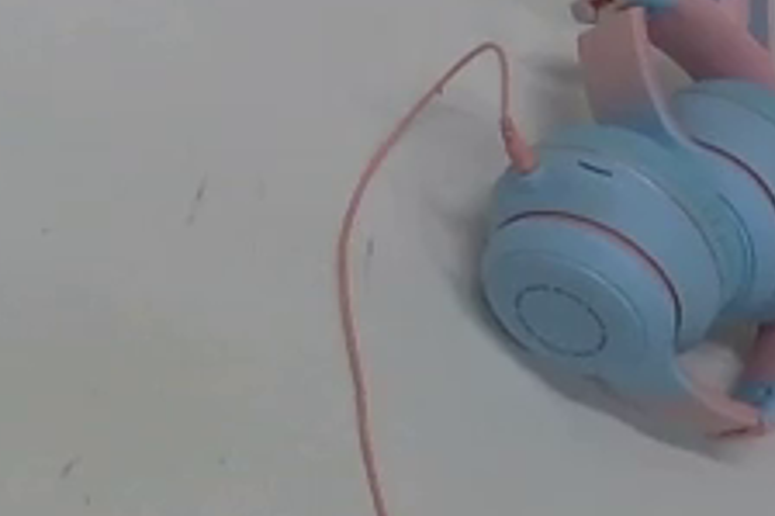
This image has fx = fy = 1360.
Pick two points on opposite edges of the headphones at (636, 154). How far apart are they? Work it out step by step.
Real size ≈ 16.1 cm
Endpoints: (580, 0), (738, 429)
Size in the image = √((738 - 580)² + (429 - 0)²) = 457 px
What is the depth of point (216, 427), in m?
0.436
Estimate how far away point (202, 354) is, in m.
0.442
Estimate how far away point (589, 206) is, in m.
0.431
